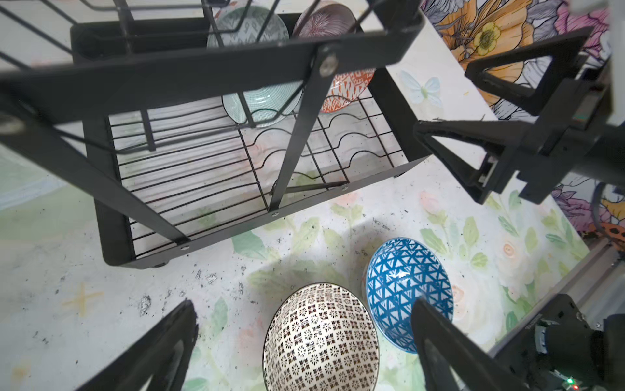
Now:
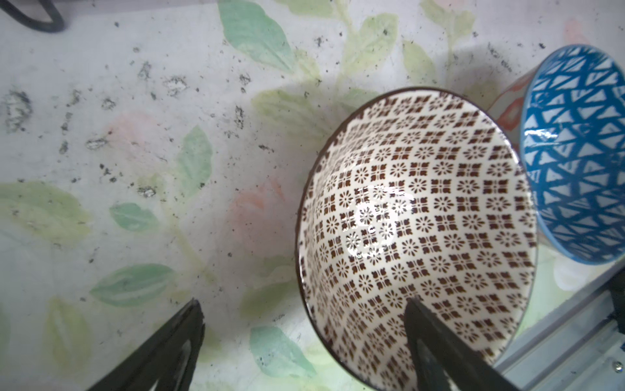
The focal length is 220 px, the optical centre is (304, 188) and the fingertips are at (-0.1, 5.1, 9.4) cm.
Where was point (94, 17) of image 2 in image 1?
[179, 256]
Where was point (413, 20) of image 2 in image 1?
[327, 216]
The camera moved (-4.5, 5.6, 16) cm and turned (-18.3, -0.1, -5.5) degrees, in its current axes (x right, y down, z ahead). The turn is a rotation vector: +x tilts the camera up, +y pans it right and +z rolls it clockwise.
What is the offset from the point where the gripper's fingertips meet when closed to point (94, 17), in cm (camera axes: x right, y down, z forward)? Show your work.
Match in image 1: (179, 256)
Lens distortion: small, but non-square pixels can throw off triangulation
Estimated depth ≈ 11.2 cm
Right of the camera ≈ -10.8 cm
Down from the camera ≈ -8.2 cm
From the fingertips = (right, down, depth) - fingertips = (-10.8, -8.2, 11.2) - (-0.1, 5.1, 9.4) = (-10.7, -13.3, 1.8) cm
Would the fingertips close on that exact spot? no
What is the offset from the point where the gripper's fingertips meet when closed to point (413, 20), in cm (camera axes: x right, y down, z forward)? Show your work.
Match in image 1: (327, 216)
Lens distortion: small, but non-square pixels can throw off triangulation
Estimated depth ≈ 16.4 cm
Right of the camera ≈ 8.2 cm
Down from the camera ≈ -11.8 cm
From the fingertips = (right, down, depth) - fingertips = (8.2, -11.8, 16.4) - (-0.1, 5.1, 9.4) = (8.3, -16.9, 7.0) cm
Would the fingertips close on that exact spot? no
